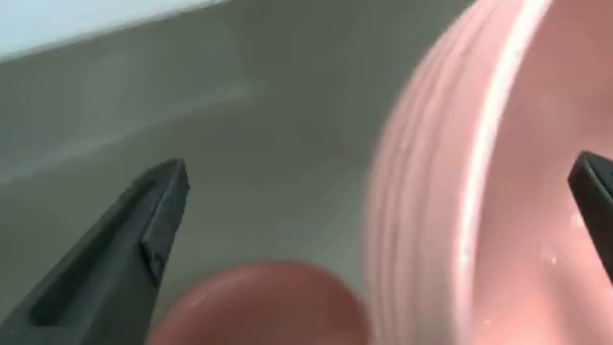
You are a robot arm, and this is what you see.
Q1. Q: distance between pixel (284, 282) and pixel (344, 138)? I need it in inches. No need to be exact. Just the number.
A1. 8

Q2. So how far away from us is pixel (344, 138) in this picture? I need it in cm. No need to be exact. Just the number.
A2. 54

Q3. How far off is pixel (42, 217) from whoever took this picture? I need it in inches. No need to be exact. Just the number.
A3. 20

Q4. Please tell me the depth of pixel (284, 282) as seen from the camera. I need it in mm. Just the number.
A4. 394

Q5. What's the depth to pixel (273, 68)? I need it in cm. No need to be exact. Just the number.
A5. 57

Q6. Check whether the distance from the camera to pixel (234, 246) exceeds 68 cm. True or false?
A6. false

